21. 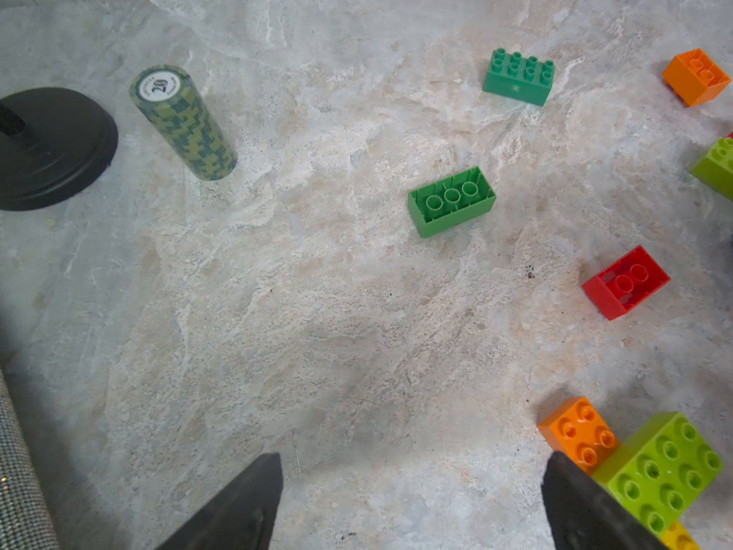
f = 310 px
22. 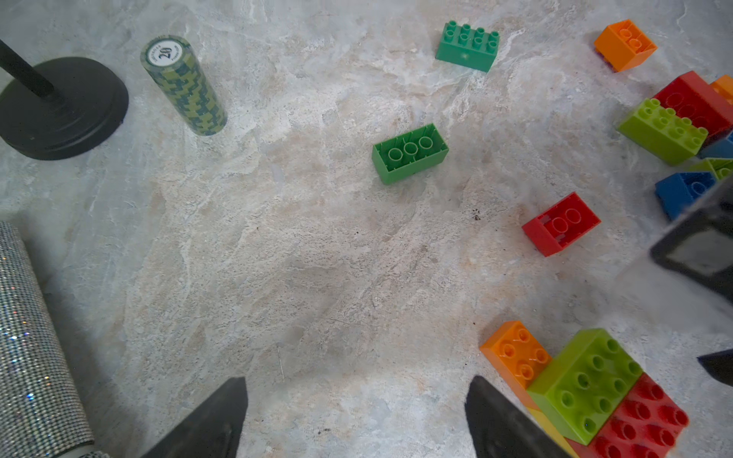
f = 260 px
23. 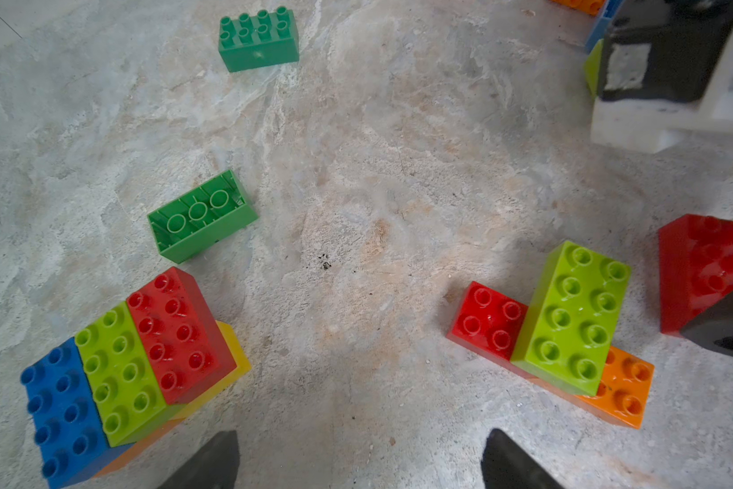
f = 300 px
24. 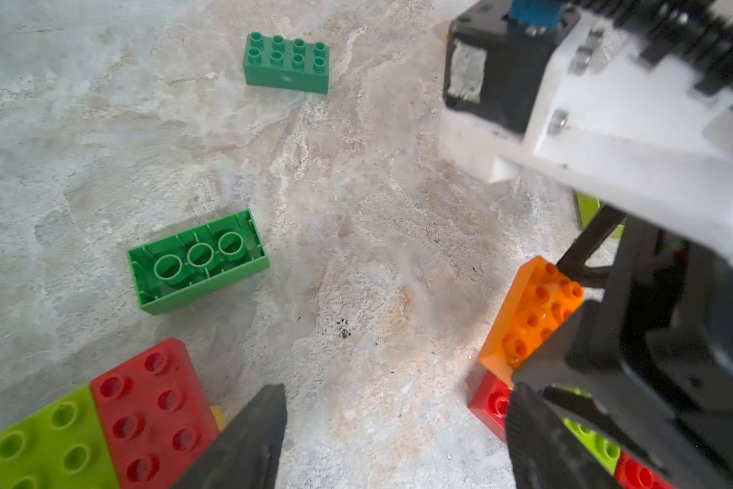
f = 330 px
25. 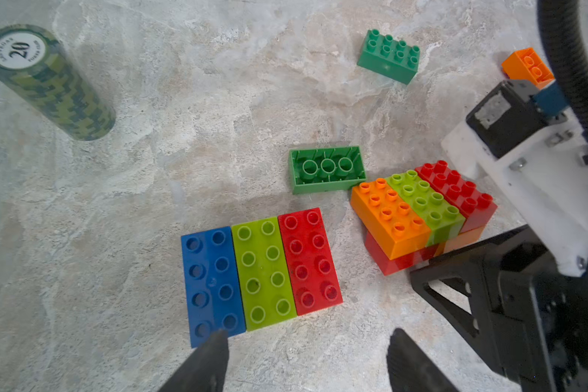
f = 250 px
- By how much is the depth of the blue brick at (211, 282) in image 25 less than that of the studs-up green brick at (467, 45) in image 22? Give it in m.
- 0.129 metres
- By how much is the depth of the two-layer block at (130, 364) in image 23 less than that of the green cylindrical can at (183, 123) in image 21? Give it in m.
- 0.062 metres
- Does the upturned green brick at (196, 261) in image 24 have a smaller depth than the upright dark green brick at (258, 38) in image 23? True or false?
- true
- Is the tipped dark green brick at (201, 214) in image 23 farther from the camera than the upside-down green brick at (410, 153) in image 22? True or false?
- false
